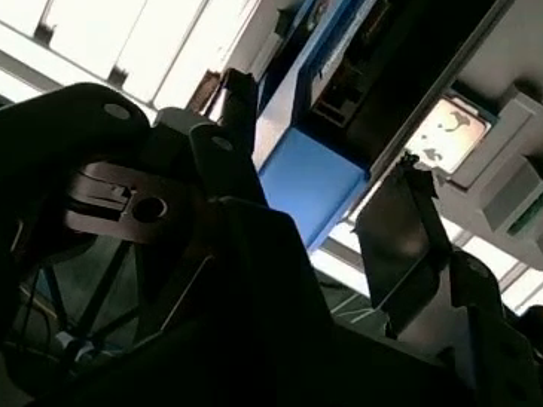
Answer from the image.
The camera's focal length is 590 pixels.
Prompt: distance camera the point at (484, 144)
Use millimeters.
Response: I'd say 276 mm.

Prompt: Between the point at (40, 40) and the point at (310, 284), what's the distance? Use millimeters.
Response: Estimated: 250 mm.

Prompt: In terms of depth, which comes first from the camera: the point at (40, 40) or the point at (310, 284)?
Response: The point at (310, 284), I think.

